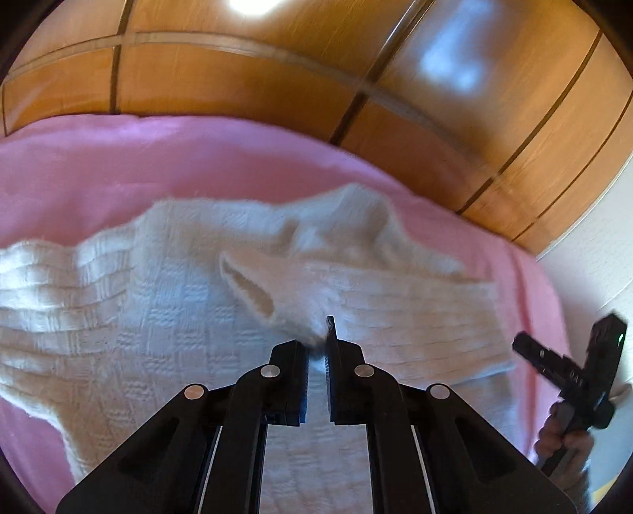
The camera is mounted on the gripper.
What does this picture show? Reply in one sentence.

A black two-jawed gripper is over a cream knitted garment lying on pink fabric.

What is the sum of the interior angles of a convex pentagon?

The interior angles of a convex pentagon add up to 540 degrees.

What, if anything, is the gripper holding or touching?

Part of the cream knitted garment

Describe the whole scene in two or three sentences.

A cream knitted garment is spread on a surface covered in pink fabric, with a black gripper reaching in from the bottom of the view. Behind it are glossy brown wooden panels with dark lines between them. At the right, a hand holds a black device near a pale wall.

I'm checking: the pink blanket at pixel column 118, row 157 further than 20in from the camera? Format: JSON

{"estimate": false}

